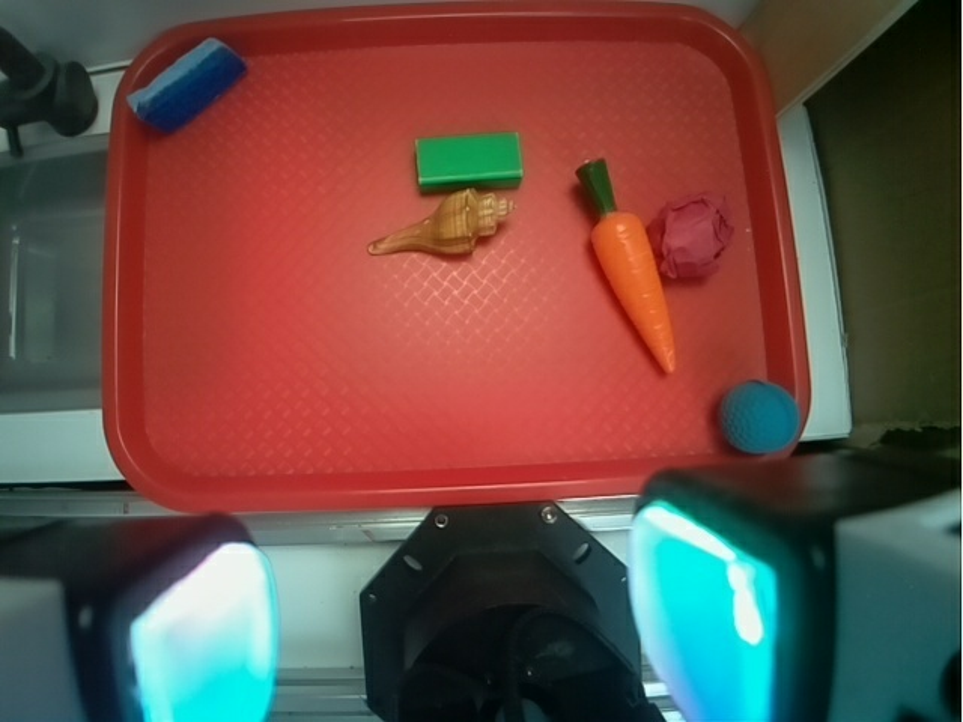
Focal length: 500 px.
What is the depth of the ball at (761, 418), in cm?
28.7
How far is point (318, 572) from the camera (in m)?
0.31
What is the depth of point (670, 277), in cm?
31.0
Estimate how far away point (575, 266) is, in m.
0.32
